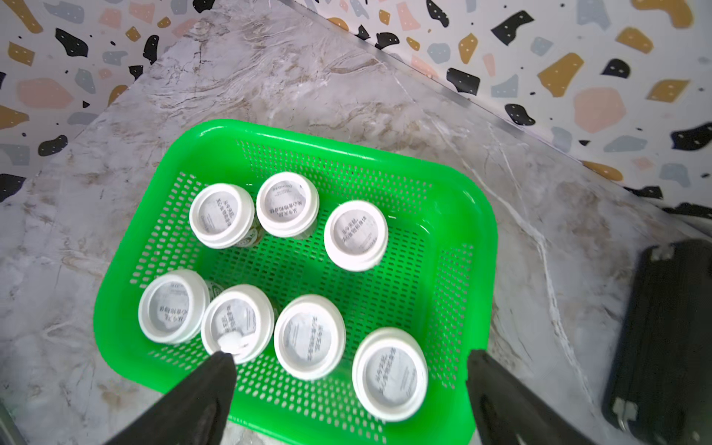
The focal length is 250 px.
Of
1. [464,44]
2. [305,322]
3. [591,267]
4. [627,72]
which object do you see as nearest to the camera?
[305,322]

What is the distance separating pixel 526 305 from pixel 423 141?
0.248m

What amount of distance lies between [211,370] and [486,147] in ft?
1.353

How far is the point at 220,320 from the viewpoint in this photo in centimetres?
25.6

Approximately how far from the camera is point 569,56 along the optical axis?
0.296 m

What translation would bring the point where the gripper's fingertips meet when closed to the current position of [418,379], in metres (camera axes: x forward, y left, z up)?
(0.132, -0.062, -0.084)

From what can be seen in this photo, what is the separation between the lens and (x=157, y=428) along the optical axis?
0.060 m

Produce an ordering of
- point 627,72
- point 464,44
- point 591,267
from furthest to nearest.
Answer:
point 464,44 → point 591,267 → point 627,72

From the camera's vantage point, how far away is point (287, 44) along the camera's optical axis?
45.2cm

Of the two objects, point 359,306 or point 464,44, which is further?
point 464,44

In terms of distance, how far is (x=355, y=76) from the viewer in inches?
16.68

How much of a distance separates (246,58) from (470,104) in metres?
0.398

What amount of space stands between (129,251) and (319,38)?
0.426 m

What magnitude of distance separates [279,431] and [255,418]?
23 mm

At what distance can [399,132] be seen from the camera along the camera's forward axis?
0.390m

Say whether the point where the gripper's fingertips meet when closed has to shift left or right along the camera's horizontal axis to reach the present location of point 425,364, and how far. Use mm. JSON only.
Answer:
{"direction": "right", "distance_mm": 68}

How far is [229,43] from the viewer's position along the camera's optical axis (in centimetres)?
46.2

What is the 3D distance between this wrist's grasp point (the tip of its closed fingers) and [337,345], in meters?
0.152

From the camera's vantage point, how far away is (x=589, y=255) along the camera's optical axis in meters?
0.324

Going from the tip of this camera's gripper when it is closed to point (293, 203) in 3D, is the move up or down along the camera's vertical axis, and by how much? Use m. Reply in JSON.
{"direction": "up", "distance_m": 0.069}

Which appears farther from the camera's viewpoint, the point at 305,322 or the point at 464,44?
the point at 464,44

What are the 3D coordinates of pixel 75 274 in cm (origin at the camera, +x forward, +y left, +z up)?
(36.3, 40.0, -7.3)

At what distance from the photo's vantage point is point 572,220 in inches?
13.29

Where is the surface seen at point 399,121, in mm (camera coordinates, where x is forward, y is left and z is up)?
(395, -78, 147)

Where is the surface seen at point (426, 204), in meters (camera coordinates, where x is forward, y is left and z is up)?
(0.305, -0.093, 0.019)

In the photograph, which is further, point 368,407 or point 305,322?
point 305,322

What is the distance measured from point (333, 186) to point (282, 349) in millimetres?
187
